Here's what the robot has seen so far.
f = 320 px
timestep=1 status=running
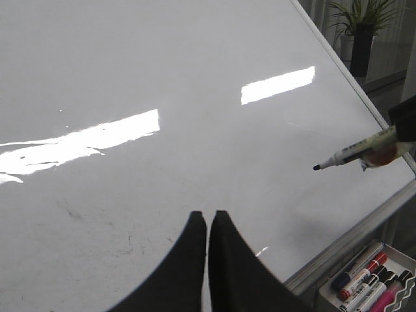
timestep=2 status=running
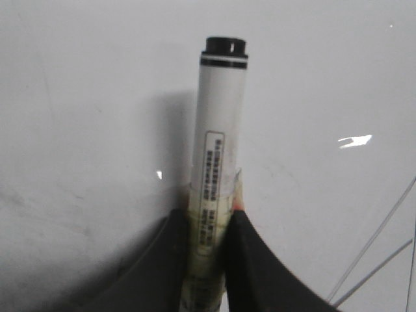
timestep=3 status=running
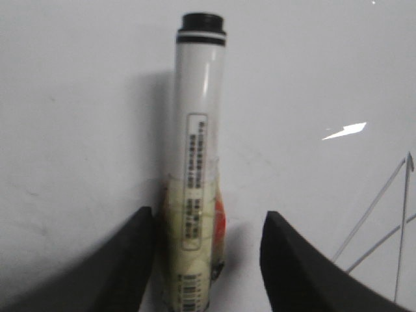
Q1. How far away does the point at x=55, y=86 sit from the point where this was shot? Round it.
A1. 10cm.

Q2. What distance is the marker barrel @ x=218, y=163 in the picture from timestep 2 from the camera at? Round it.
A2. 10cm.

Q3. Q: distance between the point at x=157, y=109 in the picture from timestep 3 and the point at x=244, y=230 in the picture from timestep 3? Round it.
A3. 6cm.

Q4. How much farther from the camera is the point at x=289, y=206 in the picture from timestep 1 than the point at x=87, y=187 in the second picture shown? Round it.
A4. 27cm.

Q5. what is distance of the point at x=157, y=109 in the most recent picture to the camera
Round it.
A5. 11cm.

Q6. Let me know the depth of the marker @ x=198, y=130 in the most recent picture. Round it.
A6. 9cm.

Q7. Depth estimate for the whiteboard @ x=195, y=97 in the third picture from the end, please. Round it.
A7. 40cm.

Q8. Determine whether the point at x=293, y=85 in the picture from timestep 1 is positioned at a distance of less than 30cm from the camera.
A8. Nope.

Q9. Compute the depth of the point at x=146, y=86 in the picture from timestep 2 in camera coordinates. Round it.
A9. 12cm.

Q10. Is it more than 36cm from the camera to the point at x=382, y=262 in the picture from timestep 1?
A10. Yep.

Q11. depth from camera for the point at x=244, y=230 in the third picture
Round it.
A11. 13cm.

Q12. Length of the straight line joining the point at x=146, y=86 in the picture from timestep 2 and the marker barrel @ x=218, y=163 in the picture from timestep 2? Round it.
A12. 4cm.

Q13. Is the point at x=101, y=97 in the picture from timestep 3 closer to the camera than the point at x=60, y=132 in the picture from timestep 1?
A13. Yep.

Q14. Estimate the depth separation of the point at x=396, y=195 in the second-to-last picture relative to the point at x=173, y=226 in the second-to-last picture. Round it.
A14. 7cm.

